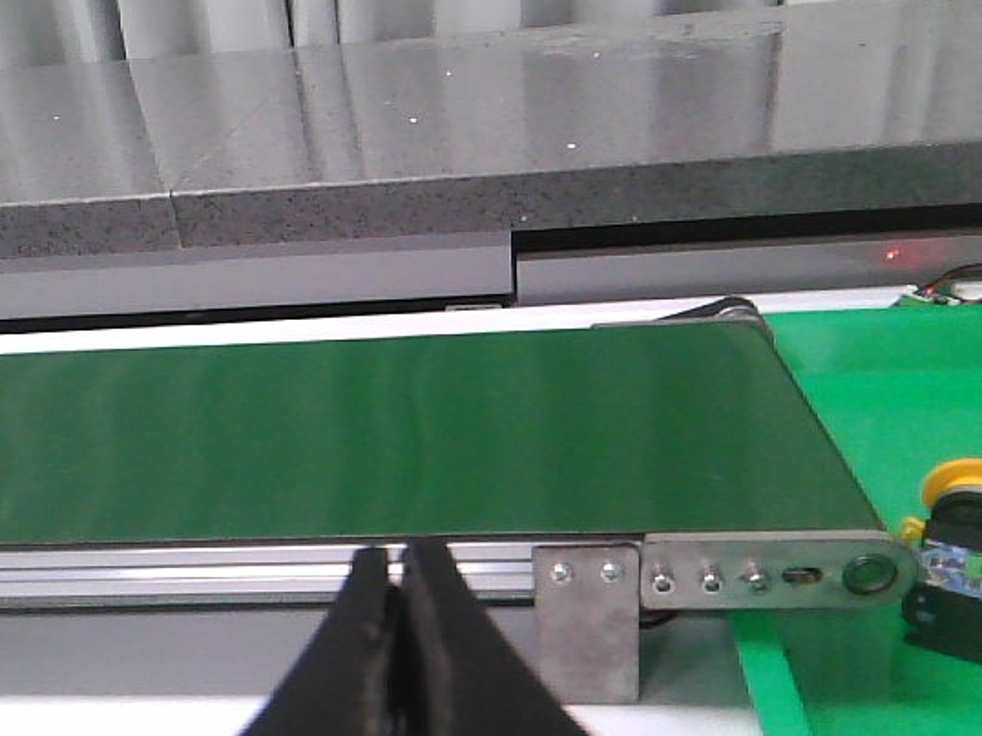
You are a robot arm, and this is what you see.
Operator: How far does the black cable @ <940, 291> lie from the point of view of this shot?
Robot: 21.9 inches
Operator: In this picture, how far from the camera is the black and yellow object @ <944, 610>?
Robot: 12.3 inches
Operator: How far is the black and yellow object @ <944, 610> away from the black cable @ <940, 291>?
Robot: 12.3 inches
